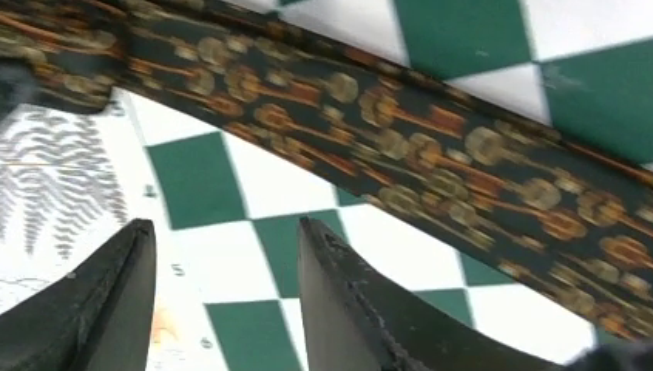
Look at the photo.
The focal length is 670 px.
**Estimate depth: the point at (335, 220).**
~25.1 centimeters

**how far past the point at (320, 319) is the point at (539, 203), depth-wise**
~10.0 centimeters

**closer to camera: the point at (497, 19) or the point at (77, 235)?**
the point at (497, 19)

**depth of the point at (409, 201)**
~23.1 centimeters

